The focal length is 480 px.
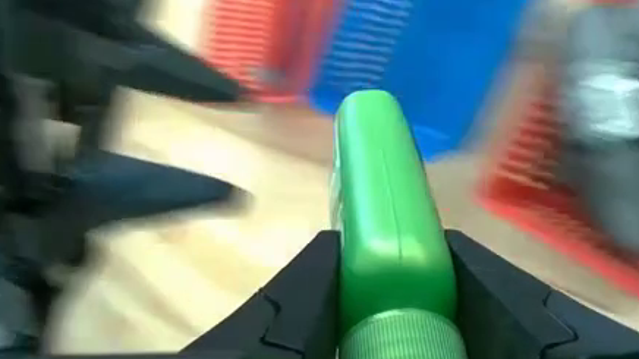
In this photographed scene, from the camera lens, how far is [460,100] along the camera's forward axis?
1.013ft

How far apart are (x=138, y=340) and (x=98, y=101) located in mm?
394

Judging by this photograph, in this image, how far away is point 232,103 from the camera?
0.190 metres

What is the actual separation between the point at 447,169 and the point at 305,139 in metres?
0.132

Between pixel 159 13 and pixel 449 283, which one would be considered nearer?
pixel 449 283

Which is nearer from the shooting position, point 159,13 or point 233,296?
point 233,296

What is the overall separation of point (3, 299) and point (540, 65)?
0.981ft

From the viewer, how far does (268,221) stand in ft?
1.362

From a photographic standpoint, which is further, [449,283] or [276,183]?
[276,183]

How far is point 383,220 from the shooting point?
0.301 feet

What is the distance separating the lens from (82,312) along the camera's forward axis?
1.993 feet

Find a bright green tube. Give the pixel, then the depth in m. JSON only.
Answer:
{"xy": [386, 232], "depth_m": 0.089}

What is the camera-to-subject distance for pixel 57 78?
0.188m

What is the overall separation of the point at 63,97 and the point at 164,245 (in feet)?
1.105

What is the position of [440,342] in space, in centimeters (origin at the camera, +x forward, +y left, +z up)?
(7.4, -1.9, -2.6)

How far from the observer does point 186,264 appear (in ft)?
1.584

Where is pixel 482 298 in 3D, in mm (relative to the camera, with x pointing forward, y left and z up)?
(76, -27, -19)

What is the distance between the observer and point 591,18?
196mm
